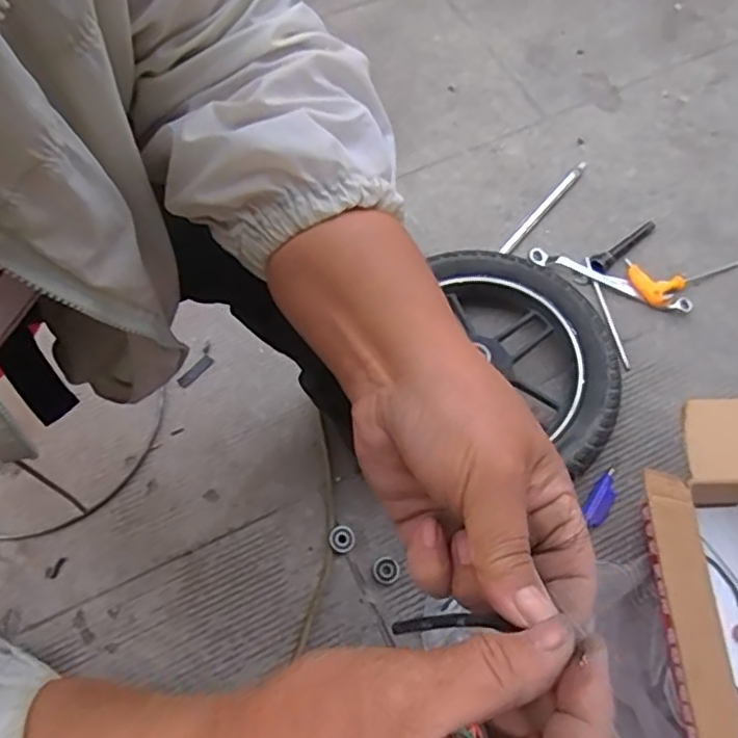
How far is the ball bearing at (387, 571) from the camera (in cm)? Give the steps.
Opposite edges: (386, 556), (386, 585)
Physical span ~ 3.5 cm
Span in the image = 585 - 556 = 29 px
Focal length ~ 650 px
Distance from the camera = focal length * physical span / span in the image = 650 * 3.5 / 29 = 78.4 cm
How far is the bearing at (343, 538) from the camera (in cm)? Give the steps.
Opposite edges: (342, 525), (342, 555)
Physical span ~ 3.6 cm
Span in the image = 555 - 525 = 30 px
Distance from the camera = focal length * physical span / span in the image = 650 * 3.6 / 30 = 78.0 cm
